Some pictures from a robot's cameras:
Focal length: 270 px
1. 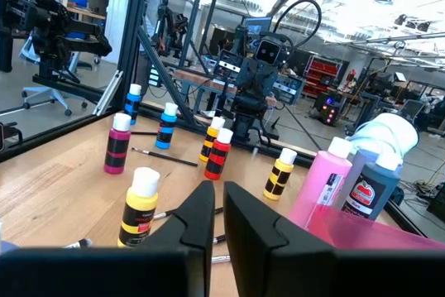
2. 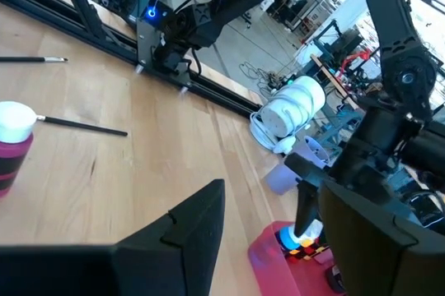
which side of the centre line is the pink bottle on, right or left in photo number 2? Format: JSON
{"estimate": "left"}
